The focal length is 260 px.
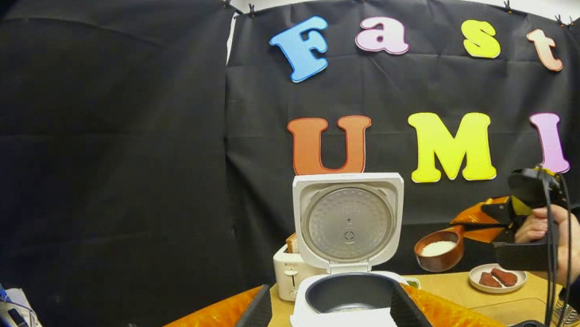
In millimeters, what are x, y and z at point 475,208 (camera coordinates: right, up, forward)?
(253, -70, 276)

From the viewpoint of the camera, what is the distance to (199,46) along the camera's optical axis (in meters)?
0.947

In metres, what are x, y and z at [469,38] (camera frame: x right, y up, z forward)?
(0.758, 0.667, 0.795)

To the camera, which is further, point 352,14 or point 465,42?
point 352,14

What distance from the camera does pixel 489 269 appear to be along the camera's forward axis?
58.0cm

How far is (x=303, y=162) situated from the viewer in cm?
98.2

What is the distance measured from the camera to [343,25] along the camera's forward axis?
985 mm

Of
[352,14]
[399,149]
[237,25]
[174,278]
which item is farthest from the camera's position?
[237,25]

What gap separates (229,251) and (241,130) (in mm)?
572

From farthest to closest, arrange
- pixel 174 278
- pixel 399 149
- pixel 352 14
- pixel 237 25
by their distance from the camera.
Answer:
pixel 237 25 > pixel 352 14 > pixel 399 149 > pixel 174 278

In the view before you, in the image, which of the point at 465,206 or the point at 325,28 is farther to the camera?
the point at 325,28

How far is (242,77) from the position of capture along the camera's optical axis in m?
1.097

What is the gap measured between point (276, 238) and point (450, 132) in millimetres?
841

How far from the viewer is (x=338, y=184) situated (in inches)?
19.36

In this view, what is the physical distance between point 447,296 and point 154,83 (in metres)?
1.234

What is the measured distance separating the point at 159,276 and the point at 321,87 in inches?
39.82

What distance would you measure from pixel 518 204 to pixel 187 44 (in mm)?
1176

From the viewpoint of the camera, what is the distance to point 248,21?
3.721 feet

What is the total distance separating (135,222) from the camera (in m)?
0.693

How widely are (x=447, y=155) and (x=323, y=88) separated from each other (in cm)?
57.8

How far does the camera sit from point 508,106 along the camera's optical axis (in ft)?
2.406

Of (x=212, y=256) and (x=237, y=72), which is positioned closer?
(x=212, y=256)

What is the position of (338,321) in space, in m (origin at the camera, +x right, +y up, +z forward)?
(0.056, -0.242, 0.278)
